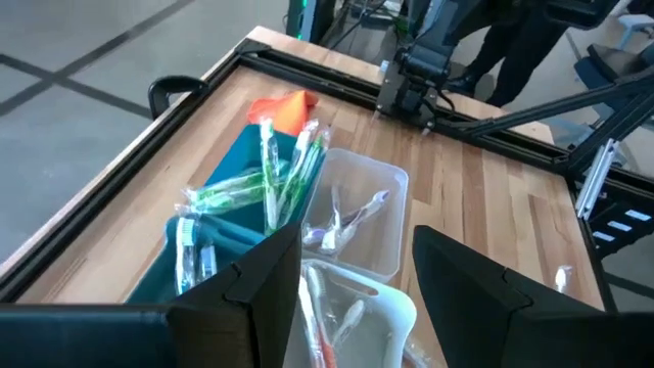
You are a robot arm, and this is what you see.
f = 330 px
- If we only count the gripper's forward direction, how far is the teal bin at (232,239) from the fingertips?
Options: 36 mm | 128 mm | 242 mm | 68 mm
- 242 mm
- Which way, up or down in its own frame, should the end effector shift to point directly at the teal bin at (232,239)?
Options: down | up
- down
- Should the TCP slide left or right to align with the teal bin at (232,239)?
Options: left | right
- left
